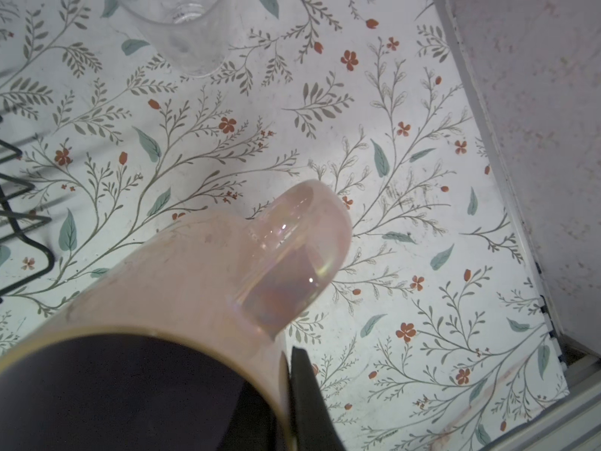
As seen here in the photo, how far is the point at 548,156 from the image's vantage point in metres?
0.282

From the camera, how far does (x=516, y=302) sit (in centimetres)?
27.9

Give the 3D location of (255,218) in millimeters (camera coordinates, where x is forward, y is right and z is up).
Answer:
(214, -40, 6)

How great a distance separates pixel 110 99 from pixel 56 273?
0.145m

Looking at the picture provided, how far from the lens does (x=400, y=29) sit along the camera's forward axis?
24.5 cm

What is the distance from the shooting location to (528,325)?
0.928 ft

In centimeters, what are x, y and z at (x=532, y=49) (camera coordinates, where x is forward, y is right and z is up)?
(25.7, 22.3, 16.0)

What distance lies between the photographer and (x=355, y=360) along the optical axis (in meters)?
0.249

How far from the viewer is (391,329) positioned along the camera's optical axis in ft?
0.837

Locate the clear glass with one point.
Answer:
(188, 38)

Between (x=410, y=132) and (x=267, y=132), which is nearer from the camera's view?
(x=267, y=132)

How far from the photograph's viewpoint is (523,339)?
11.12 inches

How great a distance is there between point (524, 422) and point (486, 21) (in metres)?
0.399

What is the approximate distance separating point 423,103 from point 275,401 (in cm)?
27.1

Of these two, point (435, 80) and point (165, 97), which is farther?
point (435, 80)

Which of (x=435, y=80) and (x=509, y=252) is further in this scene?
(x=509, y=252)

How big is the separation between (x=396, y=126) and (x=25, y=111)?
323 millimetres

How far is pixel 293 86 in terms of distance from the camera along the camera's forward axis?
0.748 feet
